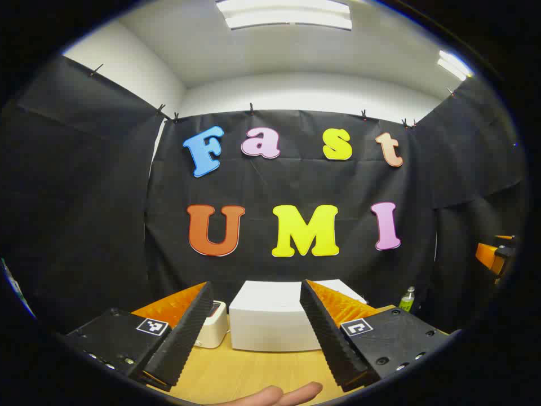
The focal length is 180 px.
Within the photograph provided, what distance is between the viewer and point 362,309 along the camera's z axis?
0.087 meters

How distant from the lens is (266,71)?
5.679 feet

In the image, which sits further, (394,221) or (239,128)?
(239,128)

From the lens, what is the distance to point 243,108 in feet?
3.574

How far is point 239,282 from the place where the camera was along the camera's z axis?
0.827 m

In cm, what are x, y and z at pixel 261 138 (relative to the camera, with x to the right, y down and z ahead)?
(-4.8, -43.3, 101.1)

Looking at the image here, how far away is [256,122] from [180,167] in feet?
1.902

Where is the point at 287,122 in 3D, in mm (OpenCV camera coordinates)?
(111, -576, 1035)

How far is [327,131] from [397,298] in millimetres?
1250

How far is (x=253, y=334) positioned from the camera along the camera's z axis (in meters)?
0.376

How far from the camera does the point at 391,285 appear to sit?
2.480 ft

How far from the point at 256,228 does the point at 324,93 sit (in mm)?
1738

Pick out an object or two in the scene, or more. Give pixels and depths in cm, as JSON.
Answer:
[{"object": "white microwave oven", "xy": [271, 321], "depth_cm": 38.4}, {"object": "small white appliance", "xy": [213, 330], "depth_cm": 39.0}]

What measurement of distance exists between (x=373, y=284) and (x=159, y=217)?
1289 mm

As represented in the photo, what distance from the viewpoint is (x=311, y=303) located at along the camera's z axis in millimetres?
119

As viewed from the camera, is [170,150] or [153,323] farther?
[170,150]

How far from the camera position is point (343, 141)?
0.998m

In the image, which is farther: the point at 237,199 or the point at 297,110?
the point at 297,110
